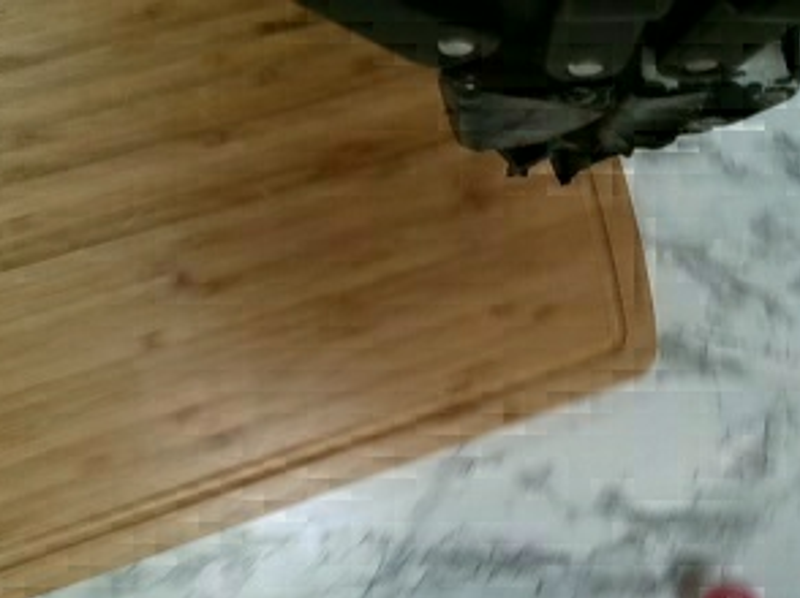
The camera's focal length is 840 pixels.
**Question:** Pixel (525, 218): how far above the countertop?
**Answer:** About 0.6 inches

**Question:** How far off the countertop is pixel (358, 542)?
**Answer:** About 0.0 inches

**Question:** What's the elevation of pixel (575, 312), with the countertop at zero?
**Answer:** About 0.7 inches

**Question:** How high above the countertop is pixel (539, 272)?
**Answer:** About 0.7 inches

